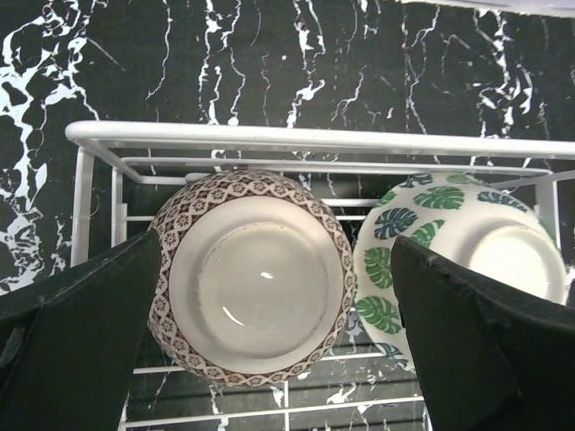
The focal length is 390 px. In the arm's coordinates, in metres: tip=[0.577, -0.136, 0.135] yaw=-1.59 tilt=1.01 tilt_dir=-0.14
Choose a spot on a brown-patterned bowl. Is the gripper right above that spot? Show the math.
Brown-patterned bowl: pixel (250, 286)
Going straight down, the gripper lands at: (271, 243)
Gap right in the picture ≈ -0.008 m
Gap up in the picture ≈ -0.017 m
Picture right, in the arm's axes = (cos(yaw), sin(yaw)) = (cos(-1.59), sin(-1.59)) = (-0.019, -1.000)
Picture up, in the arm's axes = (-sin(yaw), cos(yaw)) = (1.000, -0.019)
Move = gap right × picture right + gap up × picture up = -0.008 × (-0.019, -1.000) + (-0.017) × (1.000, -0.019) = (-0.017, 0.008) m
Target = tip + move = (0.577, -0.136) + (-0.017, 0.008) = (0.560, -0.128) m
Length of the move = √((-0.017)² + 0.008²) = 0.019 m
Lined up (within 0.02 m)? 0.019 < 0.02, so yes
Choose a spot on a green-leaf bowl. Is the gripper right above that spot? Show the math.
Green-leaf bowl: pixel (446, 242)
Going straight down, the gripper lands at: (271, 243)
Gap right in the picture ≈ 0.087 m
Gap up in the picture ≈ 0.001 m
Picture right, in the arm's axes = (cos(yaw), sin(yaw)) = (cos(-1.59), sin(-1.59)) = (-0.019, -1.000)
Picture up, in the arm's axes = (-sin(yaw), cos(yaw)) = (1.000, -0.019)
Move = gap right × picture right + gap up × picture up = 0.087 × (-0.019, -1.000) + 0.001 × (1.000, -0.019) = (-0.001, -0.087) m
Target = tip + move = (0.577, -0.136) + (-0.001, -0.087) = (0.576, -0.223) m
Length of the move = √((-0.001)² + (-0.087)²) = 0.087 m
Lined up (within 0.02 m)? 0.087 ≥ 0.02, so no
